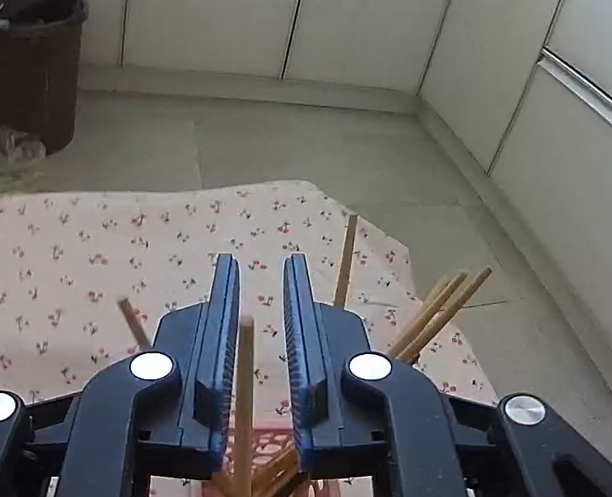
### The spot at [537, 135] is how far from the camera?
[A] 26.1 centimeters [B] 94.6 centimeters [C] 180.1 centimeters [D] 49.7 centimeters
[B] 94.6 centimeters

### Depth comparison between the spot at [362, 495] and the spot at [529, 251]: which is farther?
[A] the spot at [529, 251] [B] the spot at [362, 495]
[A] the spot at [529, 251]

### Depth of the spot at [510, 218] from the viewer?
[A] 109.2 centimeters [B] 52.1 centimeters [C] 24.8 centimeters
[A] 109.2 centimeters

